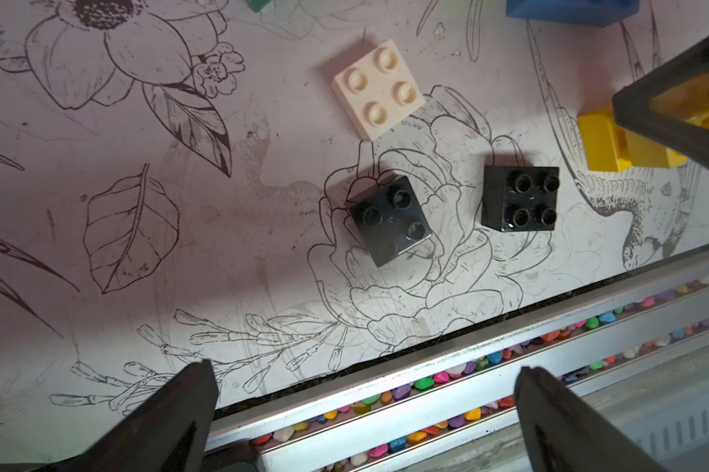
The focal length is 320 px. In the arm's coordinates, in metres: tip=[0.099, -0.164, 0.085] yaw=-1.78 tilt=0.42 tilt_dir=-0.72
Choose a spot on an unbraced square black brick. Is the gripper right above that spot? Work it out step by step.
Unbraced square black brick: pixel (519, 198)
Where the gripper would land: (337, 287)
Offset right in the picture ≈ 0.092 m
Offset up in the picture ≈ 0.045 m
Picture right, in the arm's axes = (cos(yaw), sin(yaw)) = (cos(-1.78), sin(-1.78)) = (-0.208, -0.978)
Picture up, in the arm's axes = (-sin(yaw), cos(yaw)) = (0.978, -0.208)
Move = offset right × picture right + offset up × picture up = 0.092 × (-0.208, -0.978) + 0.045 × (0.978, -0.208) = (0.025, -0.099) m
Target = tip + move = (0.099, -0.164) + (0.025, -0.099) = (0.124, -0.263) m
Length of the move = √(0.025² + (-0.099)²) = 0.102 m
Lined up (within 0.02 m)? 0.102 ≥ 0.02, so no
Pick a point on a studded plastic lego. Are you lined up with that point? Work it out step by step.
Studded plastic lego: pixel (390, 218)
Where the gripper would land: (337, 287)
Offset right in the picture ≈ 0.023 m
Offset up in the picture ≈ 0.038 m
Picture right, in the arm's axes = (cos(yaw), sin(yaw)) = (cos(-1.78), sin(-1.78)) = (-0.208, -0.978)
Picture up, in the arm's axes = (-sin(yaw), cos(yaw)) = (0.978, -0.208)
Move = offset right × picture right + offset up × picture up = 0.023 × (-0.208, -0.978) + 0.038 × (0.978, -0.208) = (0.032, -0.030) m
Target = tip + move = (0.099, -0.164) + (0.032, -0.030) = (0.131, -0.194) m
Length of the move = √(0.032² + (-0.030)²) = 0.044 m
Lined up (within 0.02 m)? 0.044 ≥ 0.02, so no
